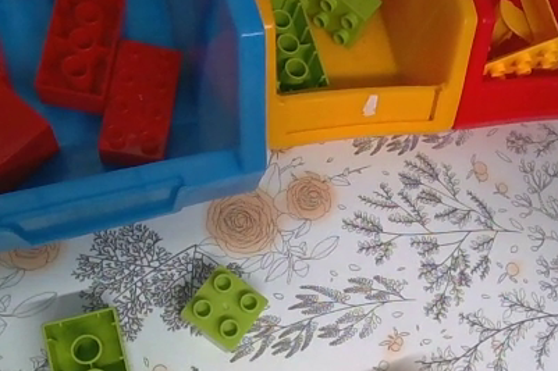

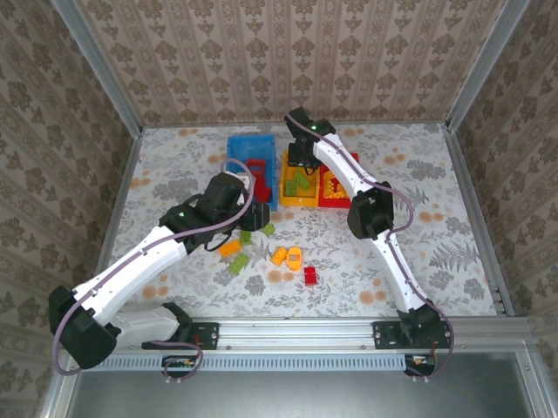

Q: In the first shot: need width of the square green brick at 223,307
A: 32 mm
